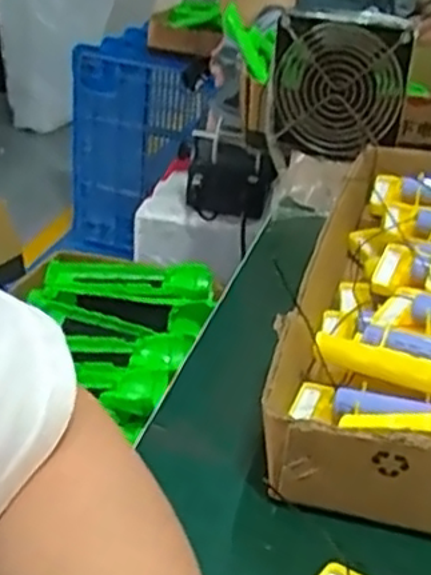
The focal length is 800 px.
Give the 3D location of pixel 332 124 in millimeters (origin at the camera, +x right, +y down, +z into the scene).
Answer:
(107, -149, 733)

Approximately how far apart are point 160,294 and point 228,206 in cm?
33.4

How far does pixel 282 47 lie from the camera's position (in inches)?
28.19

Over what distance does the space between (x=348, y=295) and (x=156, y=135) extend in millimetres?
1484

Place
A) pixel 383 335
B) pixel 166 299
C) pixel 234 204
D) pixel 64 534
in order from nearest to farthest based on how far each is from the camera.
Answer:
1. pixel 64 534
2. pixel 383 335
3. pixel 166 299
4. pixel 234 204

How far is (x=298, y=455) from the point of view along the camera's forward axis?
383 mm

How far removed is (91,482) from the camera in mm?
290

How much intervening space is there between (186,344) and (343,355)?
31.4cm

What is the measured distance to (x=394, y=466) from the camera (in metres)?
0.368

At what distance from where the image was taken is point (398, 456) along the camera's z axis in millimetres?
364

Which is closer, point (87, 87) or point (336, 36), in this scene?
point (336, 36)

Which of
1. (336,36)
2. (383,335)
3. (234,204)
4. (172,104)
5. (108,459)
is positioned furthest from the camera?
(172,104)

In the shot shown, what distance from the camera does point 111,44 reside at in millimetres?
2069

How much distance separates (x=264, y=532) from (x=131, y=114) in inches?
67.81

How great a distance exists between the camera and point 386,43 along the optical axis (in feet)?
2.240

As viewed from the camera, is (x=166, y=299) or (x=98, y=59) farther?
(x=98, y=59)

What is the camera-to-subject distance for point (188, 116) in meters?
1.919

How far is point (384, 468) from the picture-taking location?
1.218 ft

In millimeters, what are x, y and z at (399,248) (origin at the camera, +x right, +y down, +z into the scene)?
(128, -27, 552)

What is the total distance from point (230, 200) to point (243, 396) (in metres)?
0.653

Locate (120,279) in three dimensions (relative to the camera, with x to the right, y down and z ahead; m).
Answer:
(-0.097, -0.008, 0.829)

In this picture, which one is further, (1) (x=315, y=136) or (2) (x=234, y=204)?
(2) (x=234, y=204)

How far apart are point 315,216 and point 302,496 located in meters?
0.383
